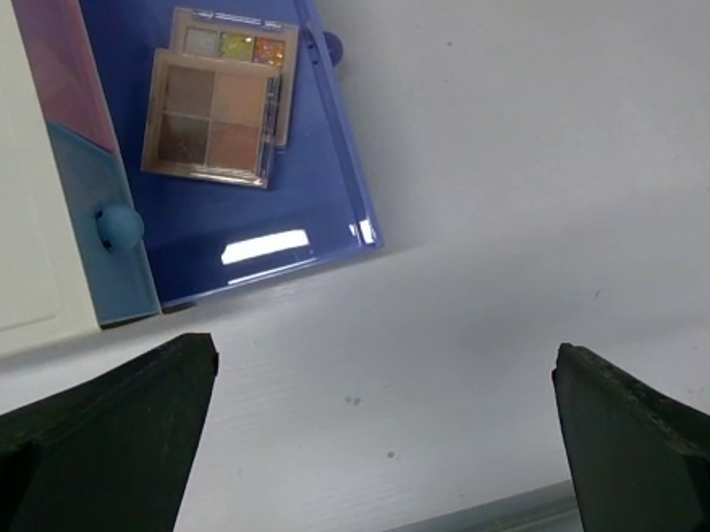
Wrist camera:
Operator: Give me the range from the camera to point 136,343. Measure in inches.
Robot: Its depth is about 14.9 inches.
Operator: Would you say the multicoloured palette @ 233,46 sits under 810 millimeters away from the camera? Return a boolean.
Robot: true
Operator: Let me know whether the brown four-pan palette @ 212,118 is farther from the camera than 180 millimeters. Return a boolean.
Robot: true
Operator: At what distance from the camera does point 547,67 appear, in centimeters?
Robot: It's 38.7 centimeters away.
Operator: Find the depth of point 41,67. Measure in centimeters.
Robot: Depth: 23.2 centimeters.
